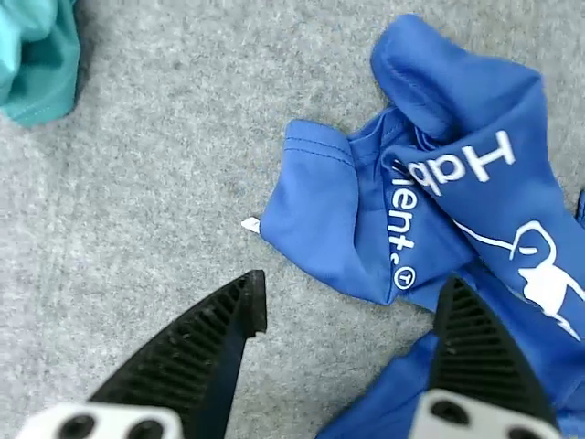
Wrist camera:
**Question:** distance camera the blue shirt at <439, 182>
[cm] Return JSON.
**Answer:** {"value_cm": 20.8}

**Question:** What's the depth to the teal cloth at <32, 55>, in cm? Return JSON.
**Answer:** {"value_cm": 19.3}

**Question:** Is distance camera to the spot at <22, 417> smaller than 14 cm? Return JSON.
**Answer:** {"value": false}

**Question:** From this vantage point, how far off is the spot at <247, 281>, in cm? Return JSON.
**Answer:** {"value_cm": 12.5}

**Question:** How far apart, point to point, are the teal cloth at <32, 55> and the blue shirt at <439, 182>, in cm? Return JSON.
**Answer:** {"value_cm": 20.3}

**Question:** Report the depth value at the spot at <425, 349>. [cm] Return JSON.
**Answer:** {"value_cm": 25.8}

